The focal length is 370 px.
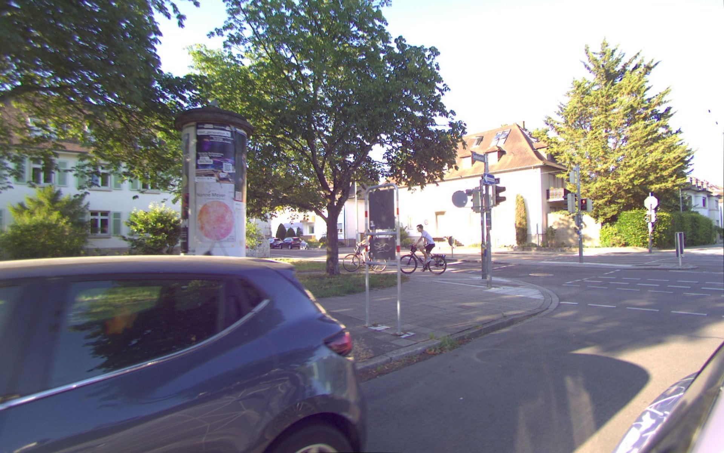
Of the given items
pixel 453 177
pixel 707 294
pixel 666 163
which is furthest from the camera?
pixel 453 177

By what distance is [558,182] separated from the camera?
1430 inches

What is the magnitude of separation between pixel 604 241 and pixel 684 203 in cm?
1869

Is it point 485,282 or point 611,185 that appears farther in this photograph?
point 611,185

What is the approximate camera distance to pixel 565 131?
3222 centimetres

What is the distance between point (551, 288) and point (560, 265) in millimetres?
6925

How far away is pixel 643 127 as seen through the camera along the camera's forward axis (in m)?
28.0

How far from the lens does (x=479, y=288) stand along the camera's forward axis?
10146 mm

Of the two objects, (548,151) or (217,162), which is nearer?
(217,162)

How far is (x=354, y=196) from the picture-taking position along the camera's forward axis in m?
56.2

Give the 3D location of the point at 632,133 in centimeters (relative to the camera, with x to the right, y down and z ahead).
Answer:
(2135, -664, 2905)

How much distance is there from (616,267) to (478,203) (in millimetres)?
7127

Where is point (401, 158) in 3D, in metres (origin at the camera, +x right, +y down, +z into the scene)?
(1.61, -2.23, 13.65)

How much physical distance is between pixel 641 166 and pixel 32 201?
42783mm

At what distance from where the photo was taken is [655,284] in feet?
34.0

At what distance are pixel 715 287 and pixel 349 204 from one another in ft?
157

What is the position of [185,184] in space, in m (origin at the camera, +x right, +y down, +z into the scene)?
(-3.59, -0.76, 7.83)

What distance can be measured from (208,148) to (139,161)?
243 inches

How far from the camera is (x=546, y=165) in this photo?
1368 inches

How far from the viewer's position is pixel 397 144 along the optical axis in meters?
14.7

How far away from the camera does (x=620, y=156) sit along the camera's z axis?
31739 mm

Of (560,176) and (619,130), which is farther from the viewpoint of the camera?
(560,176)

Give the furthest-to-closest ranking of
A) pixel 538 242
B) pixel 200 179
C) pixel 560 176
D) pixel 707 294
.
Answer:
pixel 560 176
pixel 538 242
pixel 707 294
pixel 200 179
